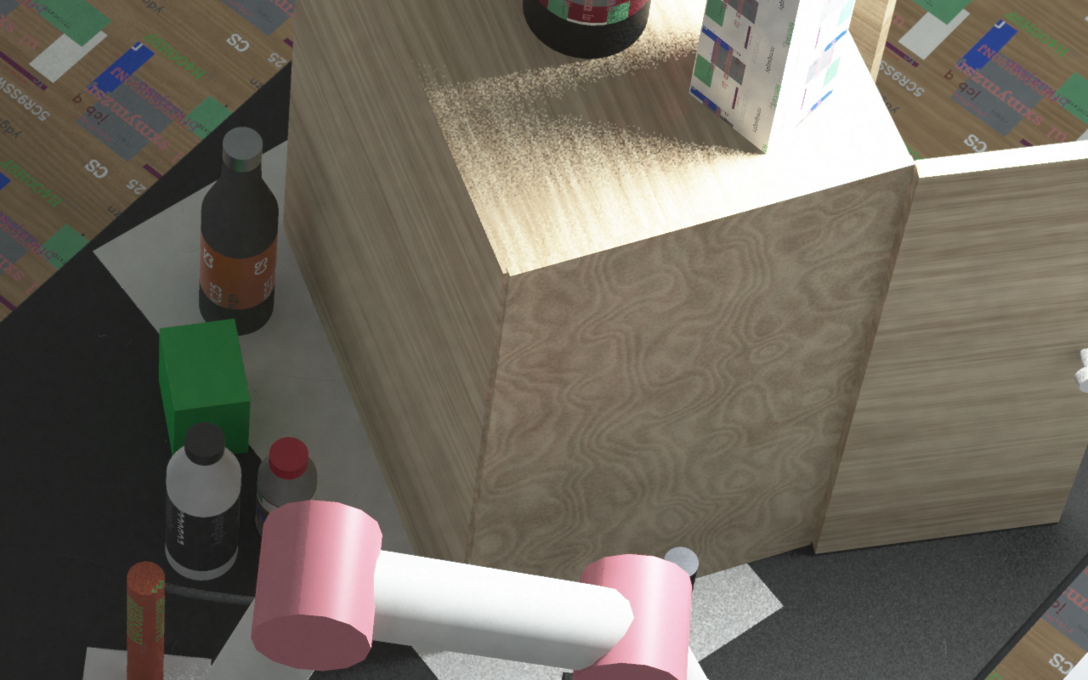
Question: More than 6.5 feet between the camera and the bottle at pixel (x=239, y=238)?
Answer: yes

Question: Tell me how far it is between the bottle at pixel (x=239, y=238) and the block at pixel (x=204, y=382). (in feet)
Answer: 0.4 feet

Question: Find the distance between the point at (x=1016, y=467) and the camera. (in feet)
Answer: 11.2 feet

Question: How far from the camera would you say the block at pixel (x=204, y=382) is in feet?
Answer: 11.2 feet

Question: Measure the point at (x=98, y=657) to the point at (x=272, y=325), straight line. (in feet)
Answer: 1.1 feet

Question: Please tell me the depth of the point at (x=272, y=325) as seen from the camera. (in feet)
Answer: 11.6 feet

